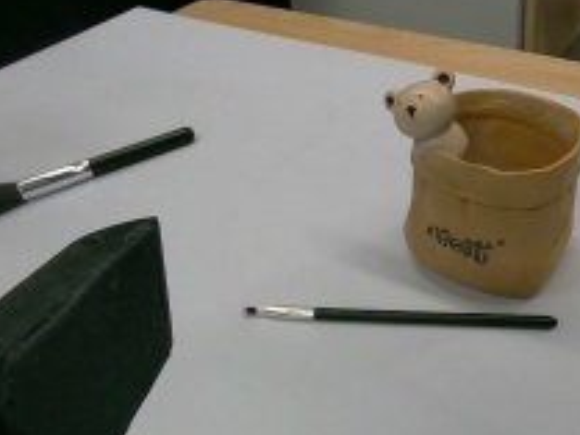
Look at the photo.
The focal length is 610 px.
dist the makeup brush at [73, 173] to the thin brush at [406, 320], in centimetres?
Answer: Best guess: 25.9 centimetres.
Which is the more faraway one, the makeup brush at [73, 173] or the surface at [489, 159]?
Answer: The makeup brush at [73, 173], I'd say.
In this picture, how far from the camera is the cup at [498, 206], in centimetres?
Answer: The depth is 24.6 centimetres.
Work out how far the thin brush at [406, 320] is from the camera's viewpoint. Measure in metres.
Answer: Its depth is about 0.282 metres.
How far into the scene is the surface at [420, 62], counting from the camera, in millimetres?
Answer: I'd estimate 532 millimetres.
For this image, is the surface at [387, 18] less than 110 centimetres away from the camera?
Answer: No.
